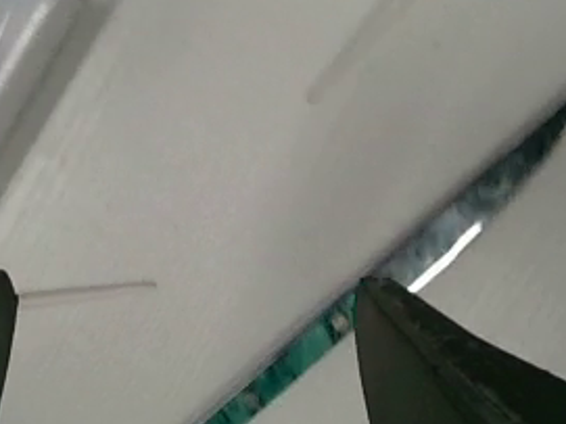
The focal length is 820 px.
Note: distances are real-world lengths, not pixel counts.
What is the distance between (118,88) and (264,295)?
96 mm

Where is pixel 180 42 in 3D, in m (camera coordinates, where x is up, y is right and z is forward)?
(0.063, -0.038, 0.300)

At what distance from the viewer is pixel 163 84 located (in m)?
0.30

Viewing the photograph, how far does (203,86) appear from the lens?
30.3 centimetres

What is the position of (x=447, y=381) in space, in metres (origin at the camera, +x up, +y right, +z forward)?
(-0.019, 0.019, 0.096)

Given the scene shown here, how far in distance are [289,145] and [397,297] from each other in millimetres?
184

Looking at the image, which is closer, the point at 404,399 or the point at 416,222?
the point at 404,399

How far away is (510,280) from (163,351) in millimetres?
136

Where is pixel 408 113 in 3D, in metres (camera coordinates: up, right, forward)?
(0.037, 0.046, 0.308)

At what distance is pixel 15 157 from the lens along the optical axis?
30.3cm

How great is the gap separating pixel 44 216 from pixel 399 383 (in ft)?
0.71

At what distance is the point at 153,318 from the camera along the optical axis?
1.032 ft

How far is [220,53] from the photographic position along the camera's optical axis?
301mm

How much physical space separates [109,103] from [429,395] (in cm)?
22.4

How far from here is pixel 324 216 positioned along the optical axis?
312mm

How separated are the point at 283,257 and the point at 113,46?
0.10m

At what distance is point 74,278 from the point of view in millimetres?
311

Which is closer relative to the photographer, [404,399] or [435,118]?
[404,399]

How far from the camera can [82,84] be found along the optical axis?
0.986 ft

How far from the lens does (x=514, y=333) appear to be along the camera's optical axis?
32.2 cm

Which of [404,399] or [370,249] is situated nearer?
[404,399]
